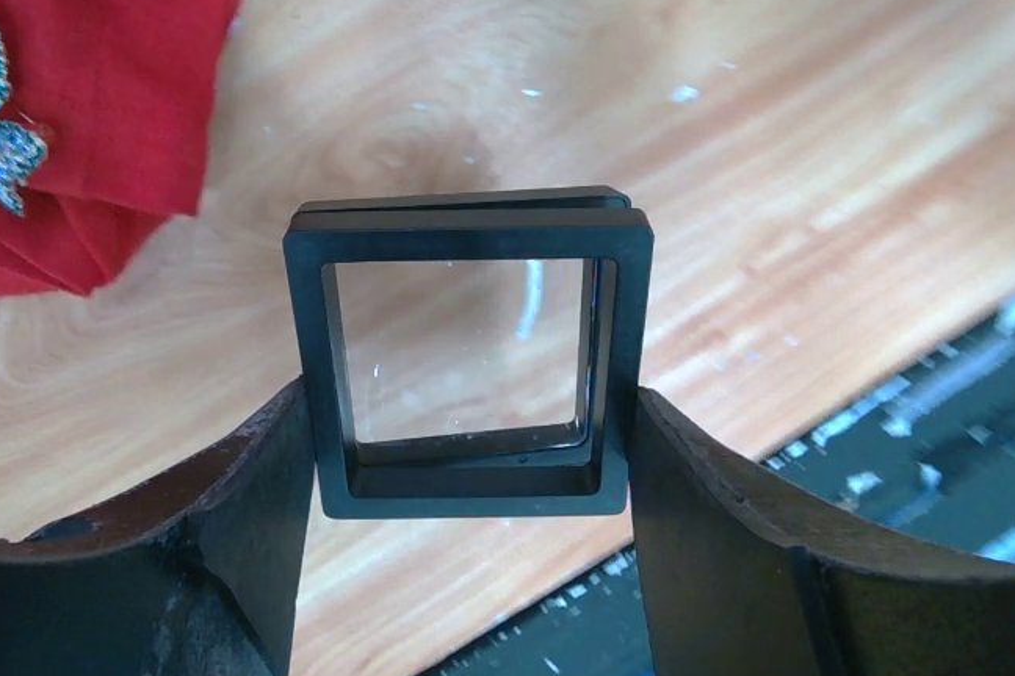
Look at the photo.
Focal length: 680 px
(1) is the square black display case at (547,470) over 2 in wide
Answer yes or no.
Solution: Yes.
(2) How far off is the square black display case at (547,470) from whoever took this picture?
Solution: 6.1 in.
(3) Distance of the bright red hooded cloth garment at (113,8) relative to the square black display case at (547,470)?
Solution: 5.3 in.
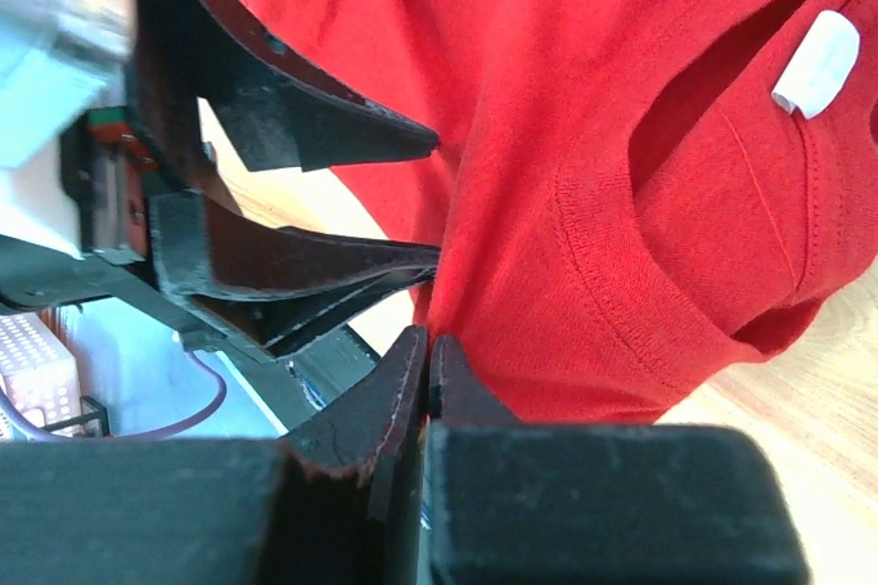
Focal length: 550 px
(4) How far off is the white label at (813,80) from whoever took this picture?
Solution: 6.0 in.
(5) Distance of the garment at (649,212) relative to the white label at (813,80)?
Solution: 2.3 in.
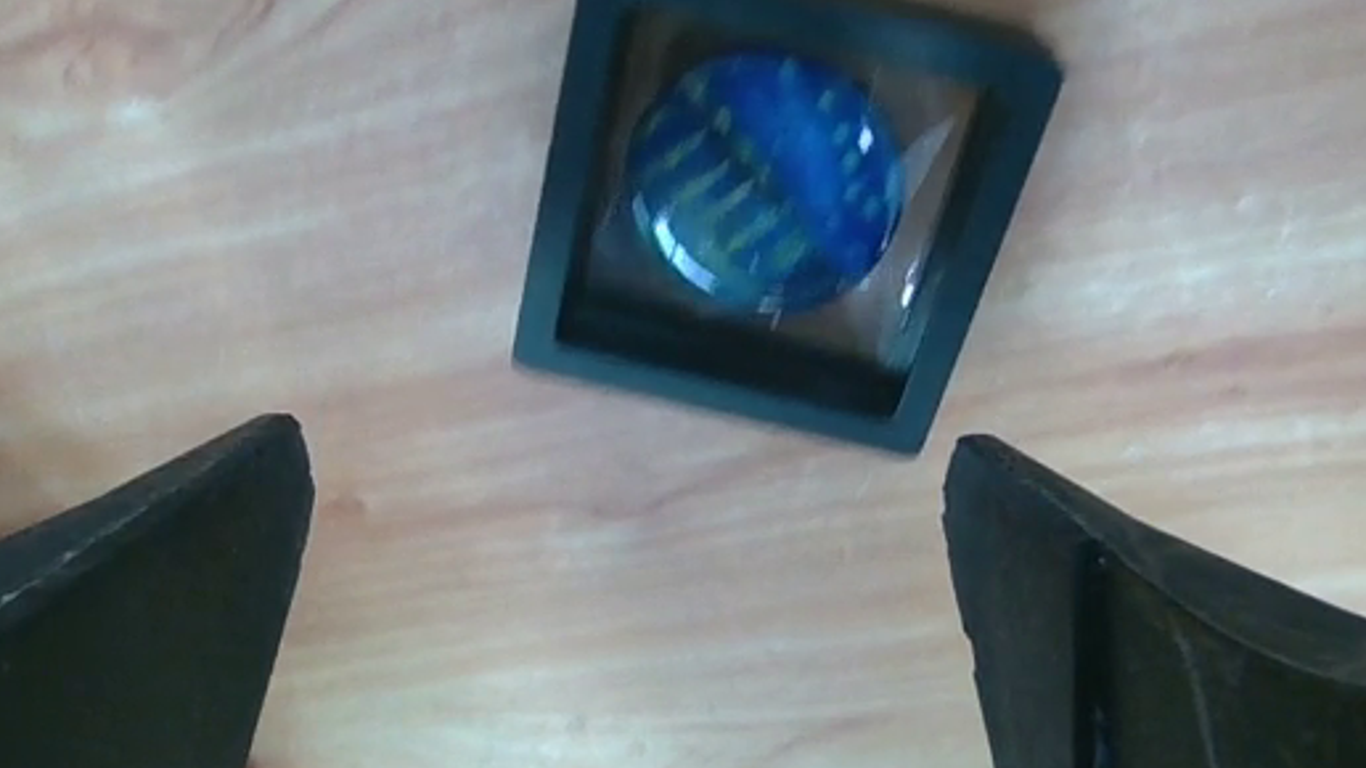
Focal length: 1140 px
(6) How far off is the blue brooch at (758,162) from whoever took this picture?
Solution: 6.9 in.
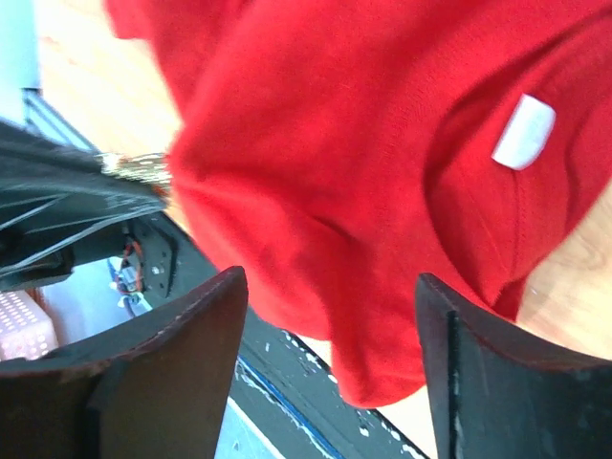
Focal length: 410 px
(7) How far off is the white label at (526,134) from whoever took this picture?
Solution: 6.1 in.
